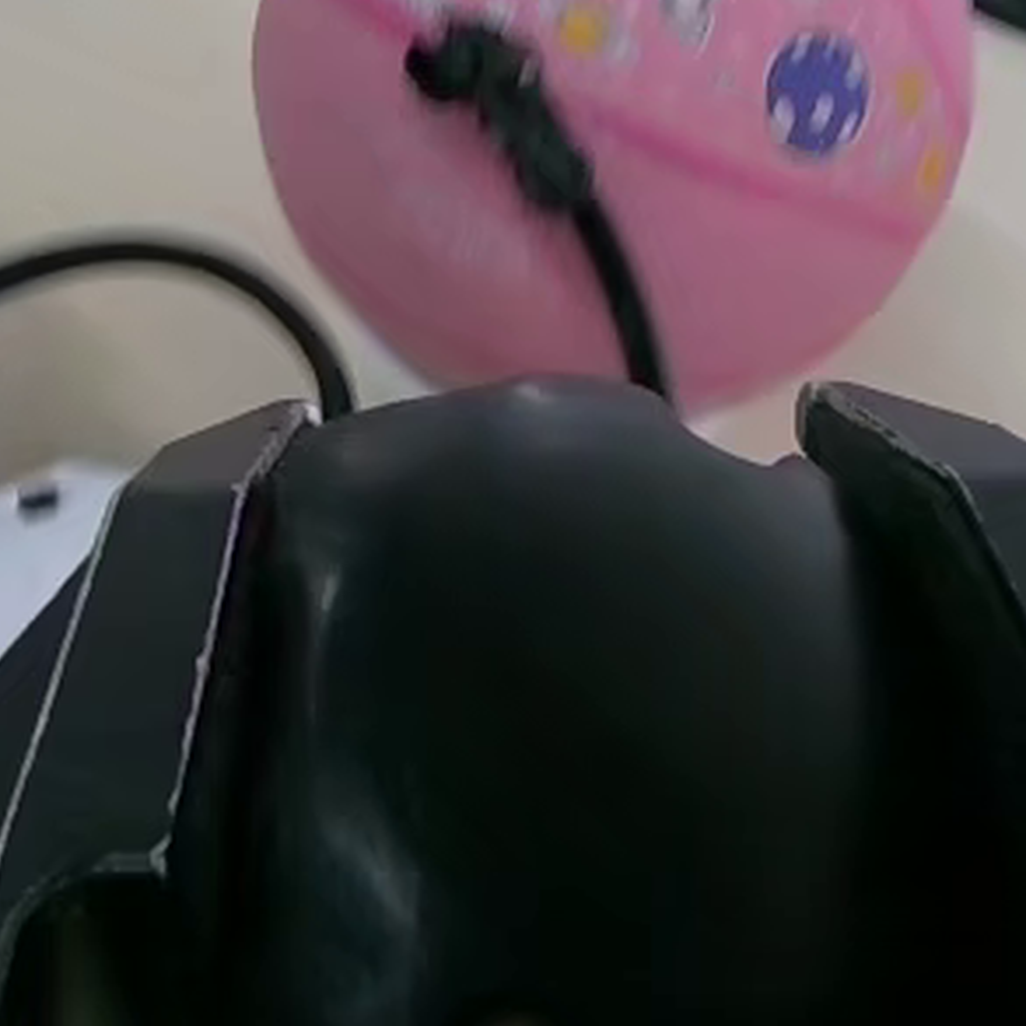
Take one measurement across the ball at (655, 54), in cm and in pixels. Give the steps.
Physical span ≈ 15.7 cm
Edge pixels: (261, 11), (971, 89)
Apparent span = √((971 − 261)² + (89 − 11)²) = 714 px
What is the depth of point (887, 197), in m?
0.29
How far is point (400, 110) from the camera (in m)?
0.28
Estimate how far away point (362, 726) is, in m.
0.07
